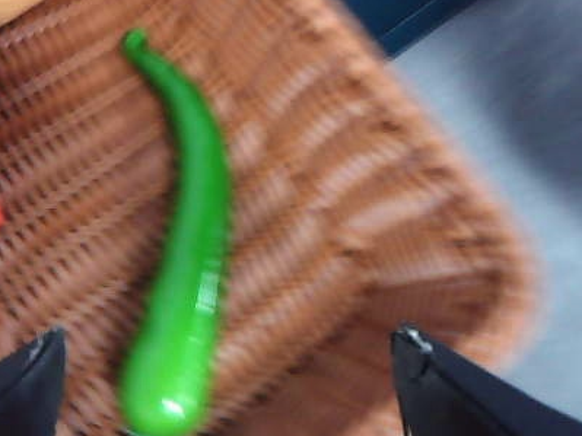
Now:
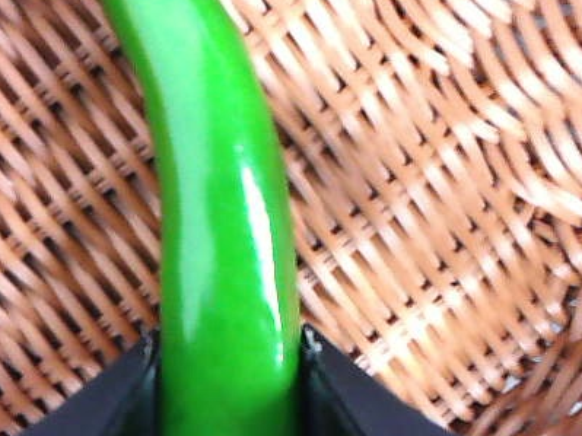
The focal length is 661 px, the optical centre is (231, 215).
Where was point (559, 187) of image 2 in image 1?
[360, 231]
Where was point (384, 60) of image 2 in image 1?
[275, 164]
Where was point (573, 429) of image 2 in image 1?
[363, 346]
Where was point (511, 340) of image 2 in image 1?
[339, 316]
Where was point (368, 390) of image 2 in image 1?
on the gripper
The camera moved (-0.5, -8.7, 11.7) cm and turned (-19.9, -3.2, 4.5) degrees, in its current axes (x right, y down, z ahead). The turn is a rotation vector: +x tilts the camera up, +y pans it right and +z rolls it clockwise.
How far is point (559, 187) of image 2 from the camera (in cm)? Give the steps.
In image 1: (360, 231)
Lens distortion: small
Corrected for the turn = (360, 231) rotated by (19.9, 3.2, -4.5) degrees = (399, -20)
Disparity in y = -20 - 187 = -207 px
Pixels from centre = -20 - 215 = -235 px
Depth = (focal length * move down - pixels from centre * move ahead) / disparity = (661 * (-8.7) - (-235) * 11.7) / (-207) = (-5750.7 - (-2749.5)) / (-207) = -3001.2 / (-207) = 14.5 cm
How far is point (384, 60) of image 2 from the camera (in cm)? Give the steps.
In image 1: (275, 164)
Lens distortion: small
Corrected for the turn = (275, 164) rotated by (19.9, 3.2, -4.5) degrees = (304, -90)
Disparity in y = -90 - 60 = -150 px
Pixels from centre = -90 - 215 = -305 px
Depth = (focal length * move down - pixels from centre * move ahead) / disparity = (661 * (-8.7) - (-305) * 11.7) / (-150) = (-5750.7 - (-3568.5)) / (-150) = -2182.2 / (-150) = 14.5 cm
